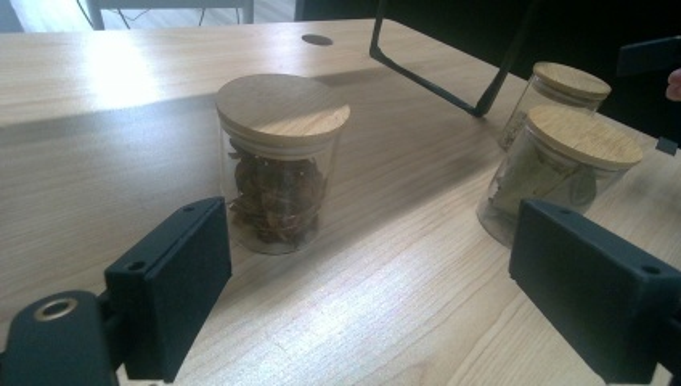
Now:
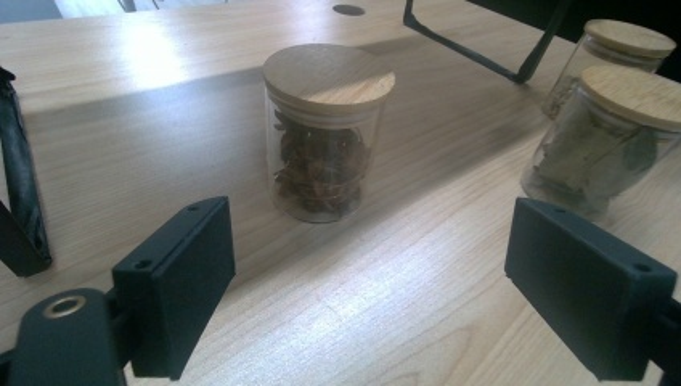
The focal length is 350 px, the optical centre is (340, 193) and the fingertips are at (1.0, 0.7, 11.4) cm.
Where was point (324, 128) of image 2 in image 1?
[278, 159]
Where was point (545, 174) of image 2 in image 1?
[499, 206]
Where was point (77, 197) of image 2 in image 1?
[7, 224]
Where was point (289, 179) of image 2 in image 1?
[243, 209]
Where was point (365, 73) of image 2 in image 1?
[320, 105]
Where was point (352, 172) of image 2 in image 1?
[307, 203]
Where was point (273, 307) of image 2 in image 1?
[218, 346]
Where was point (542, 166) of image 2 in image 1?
[495, 198]
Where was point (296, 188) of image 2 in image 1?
[249, 219]
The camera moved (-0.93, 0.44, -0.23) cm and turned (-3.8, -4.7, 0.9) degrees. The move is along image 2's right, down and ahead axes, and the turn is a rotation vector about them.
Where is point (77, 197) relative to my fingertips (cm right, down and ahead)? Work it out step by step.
Same point in image 1: (7, 224)
Lens distortion: small
Without the rotation = (7, 224) rotated by (3.8, 4.7, -0.9) degrees = (59, 204)
Disparity in x = 59 - 77 = -18 px
Pixels from centre = 59 - 340 = -281 px
Depth = (focal length * move right - pixels from centre * move ahead) / disparity = (350 * (-0.93) - (-281) * (-0.23)) / (-18) = (-325.5 - 64.63) / (-18) = -390.13 / (-18) = 21.7 cm
Right of the camera ~ -16.5 cm
Down from the camera ~ 0.2 cm
Offset = (right, down, depth) - fingertips = (-16.5, 0.2, 21.7) - (1.0, 0.7, 11.4) = (-17.5, -0.5, 10.3) cm
Between the fingers? no
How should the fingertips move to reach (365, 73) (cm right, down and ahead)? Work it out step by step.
Same point in image 1: (320, 105)
Lens distortion: small
Without the rotation = (320, 105) rotated by (3.8, 4.7, -0.9) degrees = (347, 80)
Disparity in x = 347 - 365 = -18 px
Pixels from centre = 347 - 340 = 7 px
Depth = (focal length * move right - pixels from centre * move ahead) / disparity = (350 * (-0.93) - 7 * (-0.23)) / (-18) = (-325.5 - (-1.61)) / (-18) = -323.89 / (-18) = 18.0 cm
Right of the camera = (x - centre x) * depth / focal length = (365 - 340) * 18.0 / 350 = 1.3 cm
Down from the camera = (y - centre y) * depth / focal length = (73 - 193) * 18.0 / 350 = -6.2 cm
Offset = (right, down, depth) - fingertips = (1.3, -6.2, 18.0) - (1.0, 0.7, 11.4) = (0.3, -6.9, 6.6) cm
Between the fingers? no
